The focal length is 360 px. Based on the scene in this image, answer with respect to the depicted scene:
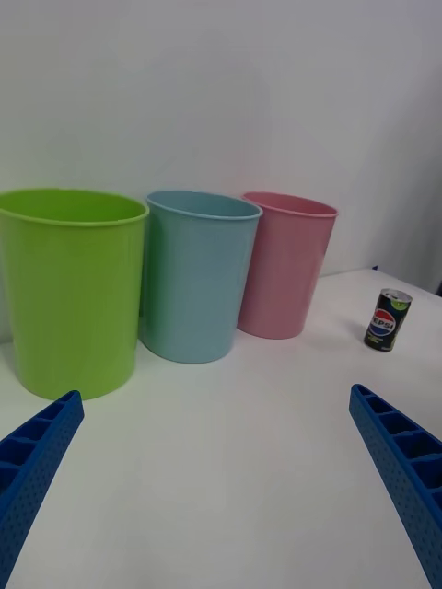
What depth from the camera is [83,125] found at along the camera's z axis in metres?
0.471

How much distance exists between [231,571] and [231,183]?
55.7 centimetres

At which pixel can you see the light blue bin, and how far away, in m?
(196, 272), 0.464 m

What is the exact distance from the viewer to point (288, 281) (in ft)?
1.907

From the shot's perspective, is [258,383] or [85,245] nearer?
[85,245]

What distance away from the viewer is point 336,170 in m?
0.800

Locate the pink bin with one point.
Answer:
(285, 263)

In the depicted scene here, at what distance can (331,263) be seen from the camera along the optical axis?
0.959 metres

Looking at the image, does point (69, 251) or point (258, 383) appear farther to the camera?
point (258, 383)

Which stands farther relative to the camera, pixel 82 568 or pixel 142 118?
pixel 142 118

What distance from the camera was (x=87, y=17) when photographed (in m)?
0.427

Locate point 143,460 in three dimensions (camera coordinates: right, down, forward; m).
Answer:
(-0.078, 0.167, 0.366)

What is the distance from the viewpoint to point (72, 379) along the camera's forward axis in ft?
1.344

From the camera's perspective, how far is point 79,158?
19.10 inches

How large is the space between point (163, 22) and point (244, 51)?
0.469 feet

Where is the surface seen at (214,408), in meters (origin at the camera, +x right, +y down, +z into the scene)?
(-0.007, 0.139, 0.451)

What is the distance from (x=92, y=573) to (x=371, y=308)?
720mm

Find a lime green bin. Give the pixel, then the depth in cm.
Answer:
[67,286], 36.6 cm

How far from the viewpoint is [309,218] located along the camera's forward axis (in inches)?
21.18

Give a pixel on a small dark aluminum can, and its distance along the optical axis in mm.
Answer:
(388, 320), 619 mm

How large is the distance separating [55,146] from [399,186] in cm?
88.4
